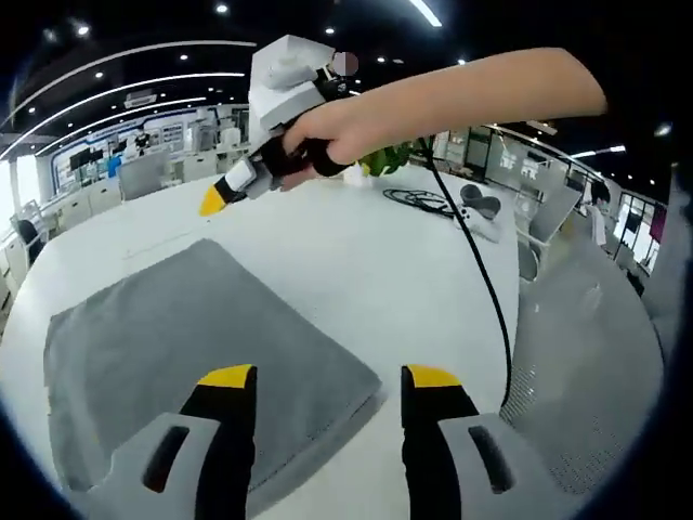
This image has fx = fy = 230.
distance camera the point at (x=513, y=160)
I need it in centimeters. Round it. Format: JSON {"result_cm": 441}
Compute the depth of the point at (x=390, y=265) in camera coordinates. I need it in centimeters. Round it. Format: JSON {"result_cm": 35}
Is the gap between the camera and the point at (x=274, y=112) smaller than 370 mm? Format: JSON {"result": true}
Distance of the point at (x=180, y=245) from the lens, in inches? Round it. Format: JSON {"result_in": 14}
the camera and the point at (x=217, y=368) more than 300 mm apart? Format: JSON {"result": false}
